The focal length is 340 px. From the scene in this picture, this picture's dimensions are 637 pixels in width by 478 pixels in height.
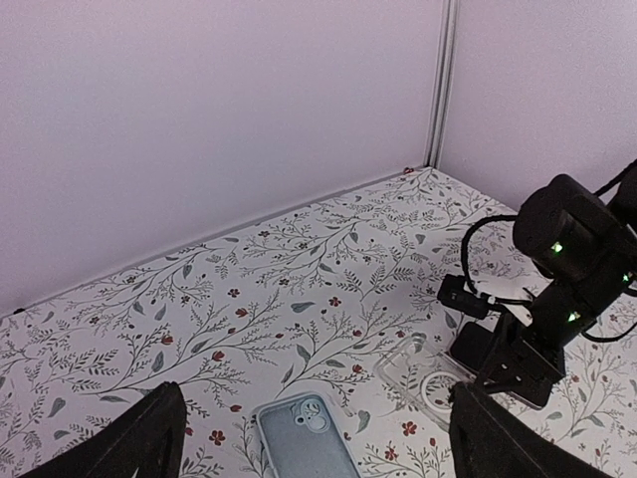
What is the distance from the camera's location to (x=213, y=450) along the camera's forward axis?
28.0 centimetres

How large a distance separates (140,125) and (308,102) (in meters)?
0.296

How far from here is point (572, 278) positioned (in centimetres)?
20.9

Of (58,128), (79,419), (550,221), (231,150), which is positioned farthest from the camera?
(231,150)

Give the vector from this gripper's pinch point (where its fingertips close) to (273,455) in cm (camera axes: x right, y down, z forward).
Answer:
(-4.1, 16.1, 18.4)

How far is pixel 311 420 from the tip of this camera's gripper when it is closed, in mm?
260

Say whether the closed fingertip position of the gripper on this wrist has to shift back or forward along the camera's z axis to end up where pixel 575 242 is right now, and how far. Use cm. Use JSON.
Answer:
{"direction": "forward", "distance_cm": 10.2}

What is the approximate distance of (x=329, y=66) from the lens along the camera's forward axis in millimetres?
570

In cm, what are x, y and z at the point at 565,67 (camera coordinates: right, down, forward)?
(50.3, -33.5, 49.6)

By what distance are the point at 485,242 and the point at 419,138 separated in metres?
0.366

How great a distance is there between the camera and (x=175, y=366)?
0.358 meters

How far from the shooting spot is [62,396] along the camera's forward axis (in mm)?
300

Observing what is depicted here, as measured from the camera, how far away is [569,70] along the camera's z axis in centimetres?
49.1

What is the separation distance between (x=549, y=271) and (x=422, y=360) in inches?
8.12

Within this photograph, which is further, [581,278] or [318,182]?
[318,182]

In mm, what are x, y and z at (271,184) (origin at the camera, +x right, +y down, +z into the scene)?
(-83, -92, 624)

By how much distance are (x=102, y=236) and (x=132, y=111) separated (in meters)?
0.204

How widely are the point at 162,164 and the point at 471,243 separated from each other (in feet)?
1.768

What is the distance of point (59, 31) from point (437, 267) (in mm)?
648

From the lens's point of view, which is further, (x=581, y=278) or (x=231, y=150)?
(x=231, y=150)

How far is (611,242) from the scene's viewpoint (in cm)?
19.0

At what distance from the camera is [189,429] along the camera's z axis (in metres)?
0.296

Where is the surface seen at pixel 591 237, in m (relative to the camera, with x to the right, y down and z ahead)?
(0.204, 0.002, 0.193)

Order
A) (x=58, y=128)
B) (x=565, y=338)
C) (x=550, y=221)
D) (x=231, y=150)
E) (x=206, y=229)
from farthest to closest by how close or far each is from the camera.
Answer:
(x=206, y=229)
(x=231, y=150)
(x=58, y=128)
(x=565, y=338)
(x=550, y=221)

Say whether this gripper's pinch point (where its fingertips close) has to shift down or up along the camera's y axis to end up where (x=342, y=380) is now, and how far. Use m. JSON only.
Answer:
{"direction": "down", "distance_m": 0.112}

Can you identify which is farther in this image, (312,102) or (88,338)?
(312,102)

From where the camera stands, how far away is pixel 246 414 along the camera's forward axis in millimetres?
317
